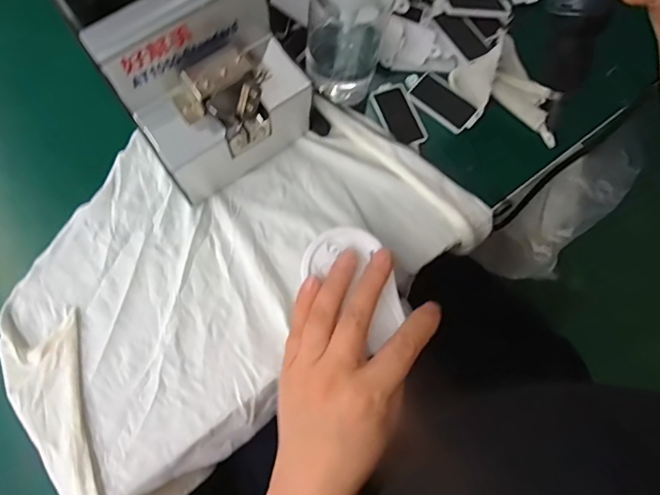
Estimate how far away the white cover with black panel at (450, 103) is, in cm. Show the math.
Opposite edges: (416, 79), (471, 126)
Physical size: about 6.6 cm
Size in the image = sqrt((471 - 416)^2 + (126 - 79)^2) = 72 px
Focal length: about 450 px
Depth = focal length * physical size / size in the image = 450 * 6.6 / 72 = 41.2 cm
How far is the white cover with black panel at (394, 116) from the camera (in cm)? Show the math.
Opposite edges: (381, 85), (416, 149)
Physical size: about 6.6 cm
Size in the image = sqrt((416 - 381)^2 + (149 - 85)^2) = 73 px
Depth = focal length * physical size / size in the image = 450 * 6.6 / 73 = 40.7 cm
